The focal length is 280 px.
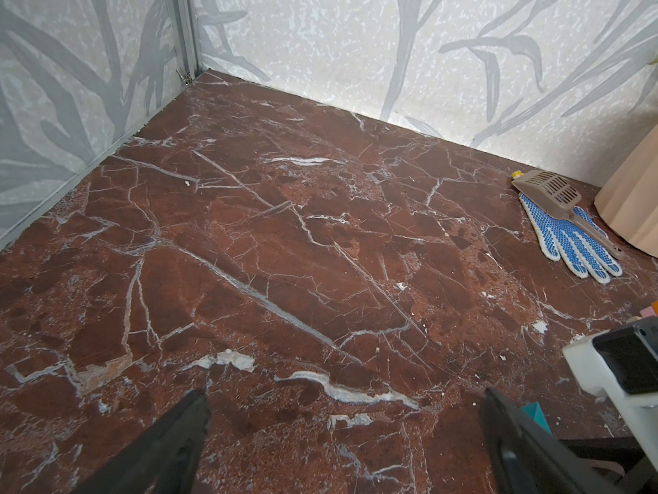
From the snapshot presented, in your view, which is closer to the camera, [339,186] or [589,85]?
[339,186]

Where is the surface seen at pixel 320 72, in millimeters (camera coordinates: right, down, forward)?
(-16, -317, 539)

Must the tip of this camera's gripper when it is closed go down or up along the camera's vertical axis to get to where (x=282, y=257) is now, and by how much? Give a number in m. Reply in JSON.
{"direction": "up", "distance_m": 0.040}

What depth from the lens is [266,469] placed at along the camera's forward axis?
198 millimetres

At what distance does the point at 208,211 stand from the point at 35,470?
0.225 m

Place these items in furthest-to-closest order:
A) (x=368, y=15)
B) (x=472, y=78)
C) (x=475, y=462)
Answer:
(x=472, y=78) > (x=368, y=15) > (x=475, y=462)

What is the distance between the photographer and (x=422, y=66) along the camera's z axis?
504 millimetres

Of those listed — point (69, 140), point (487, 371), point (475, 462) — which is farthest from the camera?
point (69, 140)

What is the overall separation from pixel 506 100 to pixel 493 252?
331 millimetres

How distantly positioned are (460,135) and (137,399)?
647 mm

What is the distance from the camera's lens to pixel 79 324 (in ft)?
0.764

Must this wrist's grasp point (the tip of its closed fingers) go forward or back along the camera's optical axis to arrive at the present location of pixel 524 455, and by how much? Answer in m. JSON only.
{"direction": "back", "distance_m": 0.025}

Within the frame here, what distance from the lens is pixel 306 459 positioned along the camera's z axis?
20.5 centimetres

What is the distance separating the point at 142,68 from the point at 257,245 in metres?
0.375

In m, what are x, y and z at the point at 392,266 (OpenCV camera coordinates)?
(0.077, 0.022, 0.328)

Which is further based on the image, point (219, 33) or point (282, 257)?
point (219, 33)

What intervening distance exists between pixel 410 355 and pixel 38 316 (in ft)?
1.031

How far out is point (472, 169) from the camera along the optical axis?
0.500m

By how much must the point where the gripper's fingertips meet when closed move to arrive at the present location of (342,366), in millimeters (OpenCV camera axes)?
(9, 49, 154)

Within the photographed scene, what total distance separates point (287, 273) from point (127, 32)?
16.55 inches

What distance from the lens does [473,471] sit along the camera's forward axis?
21.7cm

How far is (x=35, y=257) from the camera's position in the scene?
0.849ft

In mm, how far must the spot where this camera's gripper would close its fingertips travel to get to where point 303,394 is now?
151

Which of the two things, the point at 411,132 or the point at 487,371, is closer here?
the point at 487,371

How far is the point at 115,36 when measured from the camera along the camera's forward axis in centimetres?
39.9

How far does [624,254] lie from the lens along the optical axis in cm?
43.5

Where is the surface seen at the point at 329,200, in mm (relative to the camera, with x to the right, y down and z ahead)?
(2, -59, 376)
